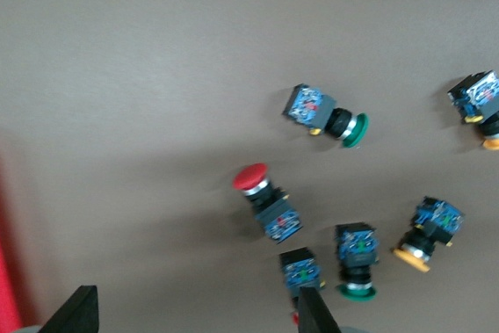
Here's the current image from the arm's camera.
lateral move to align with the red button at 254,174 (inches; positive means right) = +1.7
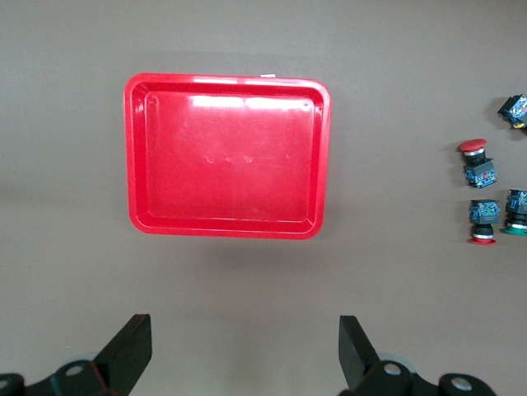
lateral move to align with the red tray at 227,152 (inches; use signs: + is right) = -2.2
